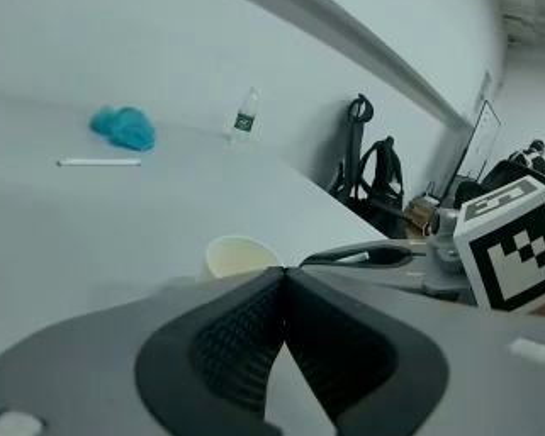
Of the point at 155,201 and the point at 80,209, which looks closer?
the point at 80,209

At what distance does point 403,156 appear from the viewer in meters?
2.206

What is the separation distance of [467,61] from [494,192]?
2.795 m

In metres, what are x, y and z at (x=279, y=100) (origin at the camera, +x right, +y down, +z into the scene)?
(0.032, -0.576, 1.173)

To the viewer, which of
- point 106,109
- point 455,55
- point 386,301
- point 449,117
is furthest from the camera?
point 449,117

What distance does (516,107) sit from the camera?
258.6cm

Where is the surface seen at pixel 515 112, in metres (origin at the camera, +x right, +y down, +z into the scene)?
(3.533, -1.294, 2.624)

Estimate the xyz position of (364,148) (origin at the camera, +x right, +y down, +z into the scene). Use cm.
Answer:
(67.5, -49.1, 175.9)

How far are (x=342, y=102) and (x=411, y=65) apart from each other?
60.3 cm

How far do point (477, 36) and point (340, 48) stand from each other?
199.6 cm

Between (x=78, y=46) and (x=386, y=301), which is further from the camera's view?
(x=78, y=46)

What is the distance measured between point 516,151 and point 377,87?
271.6 cm

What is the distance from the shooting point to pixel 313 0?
35.14 inches

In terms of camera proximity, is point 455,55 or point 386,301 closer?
point 386,301

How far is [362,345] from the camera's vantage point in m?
0.073

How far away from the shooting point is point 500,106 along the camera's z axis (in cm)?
278.4

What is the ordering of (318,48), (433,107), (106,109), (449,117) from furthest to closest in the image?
(449,117) → (433,107) → (318,48) → (106,109)

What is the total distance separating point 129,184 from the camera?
44.7cm

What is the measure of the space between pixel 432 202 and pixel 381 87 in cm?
186.7

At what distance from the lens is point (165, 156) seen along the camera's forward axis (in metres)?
0.609

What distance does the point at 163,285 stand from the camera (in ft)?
1.001

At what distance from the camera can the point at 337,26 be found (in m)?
1.063

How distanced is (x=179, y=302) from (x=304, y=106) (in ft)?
4.472
